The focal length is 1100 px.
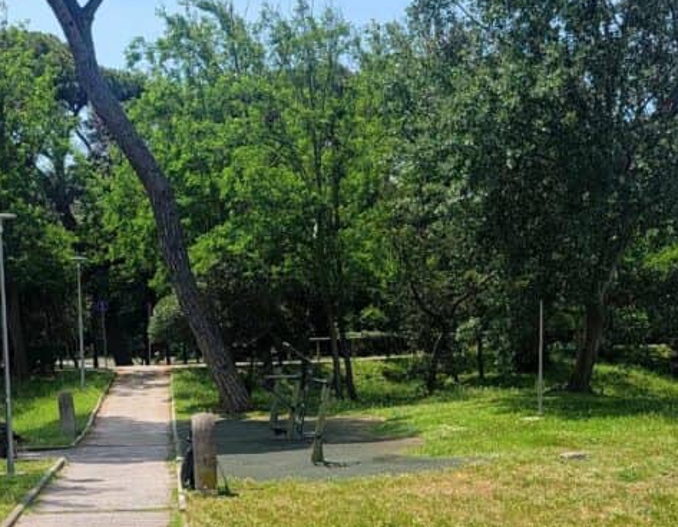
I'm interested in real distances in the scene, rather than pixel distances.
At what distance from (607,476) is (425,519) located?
3.81m

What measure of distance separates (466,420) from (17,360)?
21037 millimetres

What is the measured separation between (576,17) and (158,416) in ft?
45.9

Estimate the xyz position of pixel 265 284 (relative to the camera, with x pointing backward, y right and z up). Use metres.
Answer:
(-30.34, -2.02, -0.56)

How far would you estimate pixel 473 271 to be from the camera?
105 ft

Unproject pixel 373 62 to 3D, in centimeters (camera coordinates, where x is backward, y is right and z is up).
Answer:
(-2909, 90, 532)

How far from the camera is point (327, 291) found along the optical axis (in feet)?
94.5

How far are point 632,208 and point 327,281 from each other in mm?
8563

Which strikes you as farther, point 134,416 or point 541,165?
point 134,416

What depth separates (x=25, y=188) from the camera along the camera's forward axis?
120ft

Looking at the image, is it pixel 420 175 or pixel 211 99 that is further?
pixel 211 99

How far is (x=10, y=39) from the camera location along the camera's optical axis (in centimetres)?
3946

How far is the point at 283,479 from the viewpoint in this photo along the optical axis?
50.6ft

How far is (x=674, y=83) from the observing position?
75.2ft

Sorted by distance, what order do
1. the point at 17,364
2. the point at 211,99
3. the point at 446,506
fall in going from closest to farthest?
the point at 446,506 < the point at 211,99 < the point at 17,364

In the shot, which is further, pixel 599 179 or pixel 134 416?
pixel 134 416

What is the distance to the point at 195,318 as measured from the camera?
2514 centimetres

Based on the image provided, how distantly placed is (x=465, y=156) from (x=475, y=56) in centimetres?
252

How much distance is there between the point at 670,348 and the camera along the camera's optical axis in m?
40.1

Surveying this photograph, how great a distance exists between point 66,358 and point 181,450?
40271 mm

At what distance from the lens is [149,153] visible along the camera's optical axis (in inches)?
999

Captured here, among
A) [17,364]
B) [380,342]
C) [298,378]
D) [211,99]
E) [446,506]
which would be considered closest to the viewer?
[446,506]

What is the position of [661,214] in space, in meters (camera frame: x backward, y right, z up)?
(-22.81, 6.32, 1.03)
